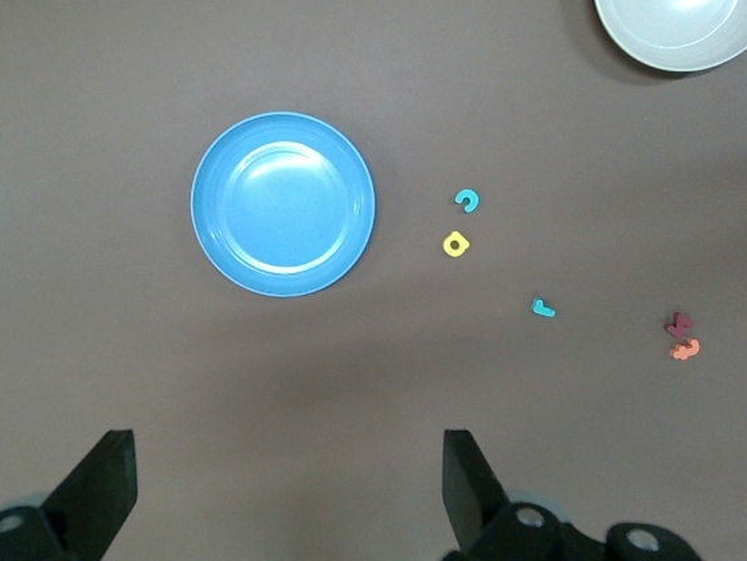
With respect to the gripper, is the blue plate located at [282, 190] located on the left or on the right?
Left!
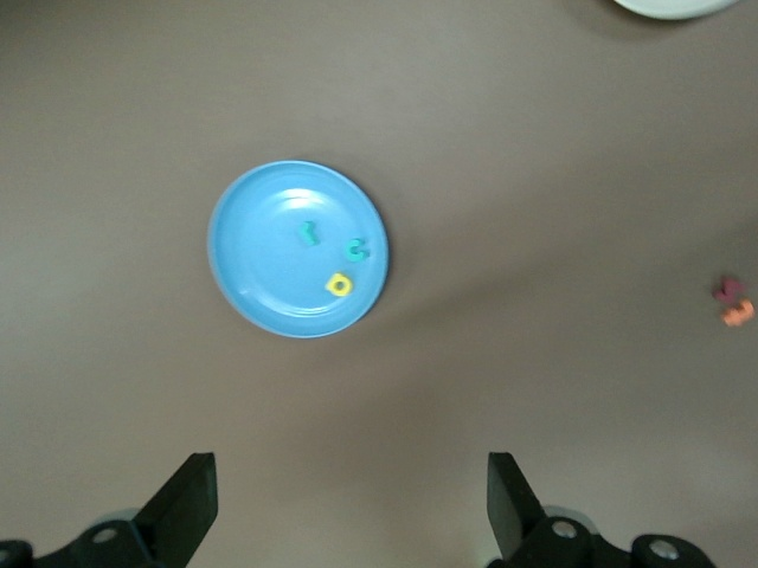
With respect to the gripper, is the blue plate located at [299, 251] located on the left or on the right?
Left!
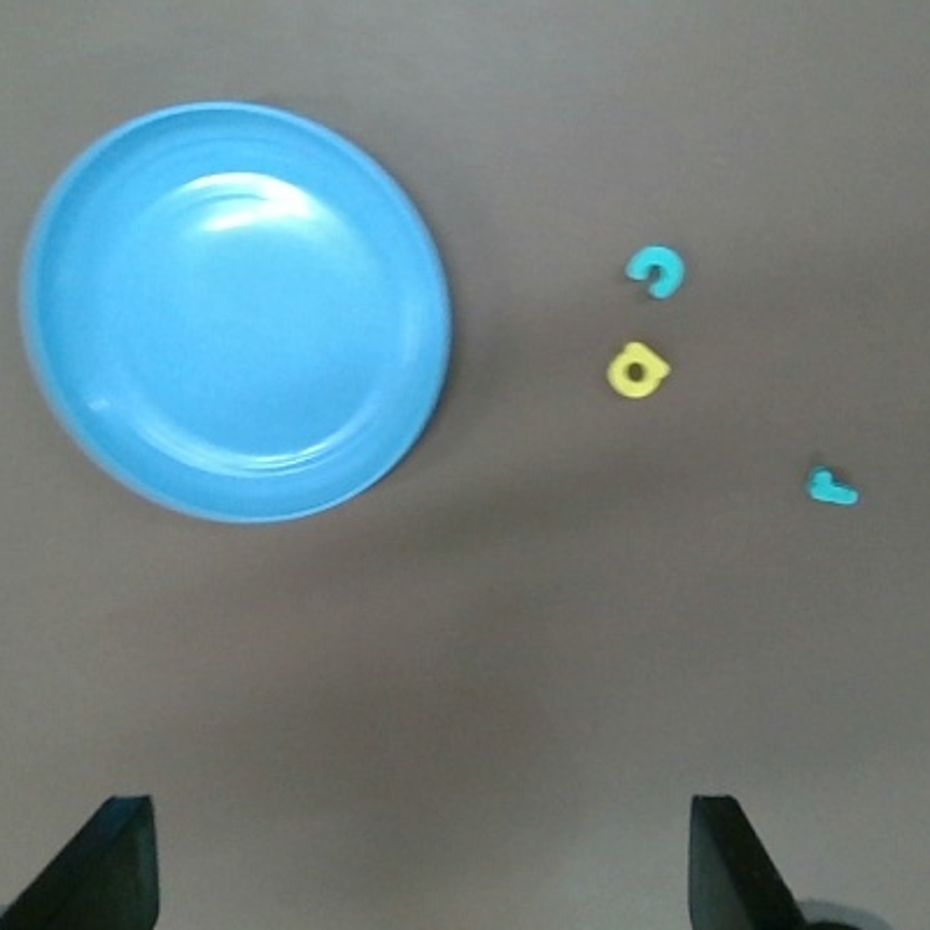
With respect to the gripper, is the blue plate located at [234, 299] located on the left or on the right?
Left!
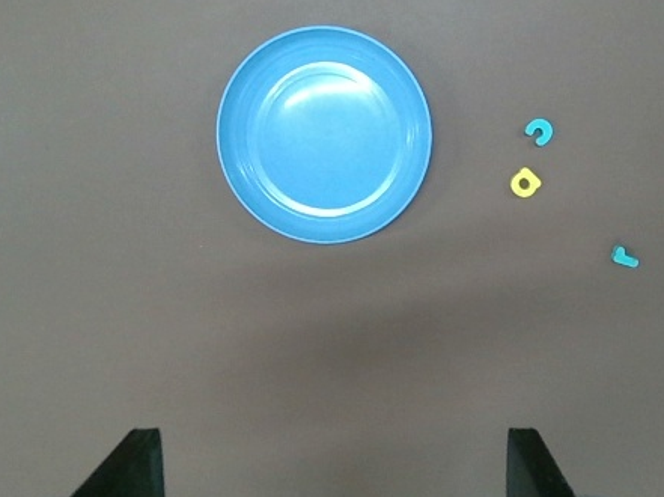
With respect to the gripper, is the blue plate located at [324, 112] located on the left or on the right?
Left!
